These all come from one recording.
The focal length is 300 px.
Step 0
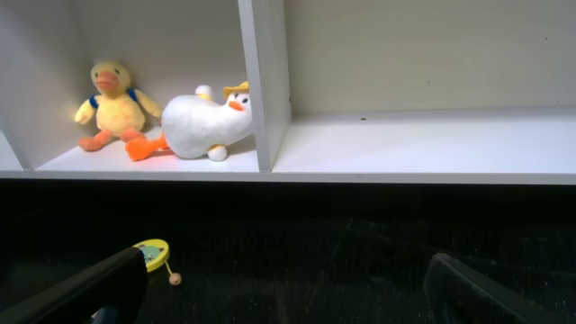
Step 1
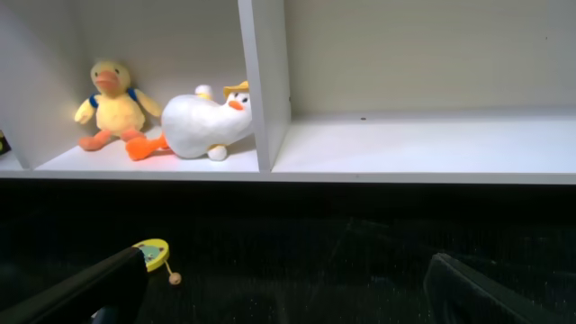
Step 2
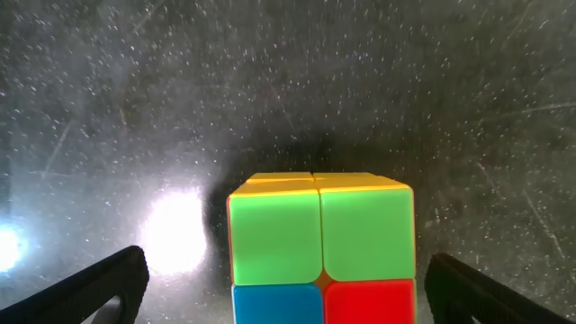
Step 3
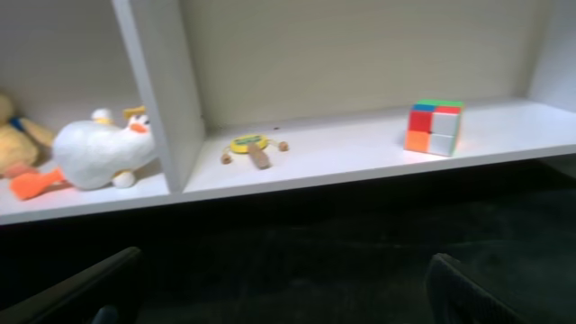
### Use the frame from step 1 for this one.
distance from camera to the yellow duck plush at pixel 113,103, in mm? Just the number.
416

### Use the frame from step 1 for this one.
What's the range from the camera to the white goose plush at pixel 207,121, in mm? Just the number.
332

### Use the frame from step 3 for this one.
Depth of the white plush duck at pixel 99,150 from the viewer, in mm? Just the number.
309

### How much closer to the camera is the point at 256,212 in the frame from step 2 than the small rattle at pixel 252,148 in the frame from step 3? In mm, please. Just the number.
307

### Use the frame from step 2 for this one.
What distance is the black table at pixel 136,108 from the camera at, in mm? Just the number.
129

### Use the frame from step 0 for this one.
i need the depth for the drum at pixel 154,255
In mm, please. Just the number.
328

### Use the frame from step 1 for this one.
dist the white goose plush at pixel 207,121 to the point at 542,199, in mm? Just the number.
426

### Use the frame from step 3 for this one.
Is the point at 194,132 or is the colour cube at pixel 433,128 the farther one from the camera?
point at 194,132

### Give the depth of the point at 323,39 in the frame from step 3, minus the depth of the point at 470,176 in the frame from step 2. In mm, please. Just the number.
307

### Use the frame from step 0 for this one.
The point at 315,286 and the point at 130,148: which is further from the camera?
point at 130,148

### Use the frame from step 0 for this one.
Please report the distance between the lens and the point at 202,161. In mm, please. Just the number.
352

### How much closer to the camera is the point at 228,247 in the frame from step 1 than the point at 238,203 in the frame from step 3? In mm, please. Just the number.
89

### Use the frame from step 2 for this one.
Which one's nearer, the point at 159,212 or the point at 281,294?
point at 281,294

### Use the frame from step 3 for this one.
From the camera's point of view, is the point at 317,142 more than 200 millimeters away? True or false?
True

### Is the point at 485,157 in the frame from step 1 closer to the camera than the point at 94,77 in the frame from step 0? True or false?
True

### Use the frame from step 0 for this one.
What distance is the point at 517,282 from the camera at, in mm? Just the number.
276

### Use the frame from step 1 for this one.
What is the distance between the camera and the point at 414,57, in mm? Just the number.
414

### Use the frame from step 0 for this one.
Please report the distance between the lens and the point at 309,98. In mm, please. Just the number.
460

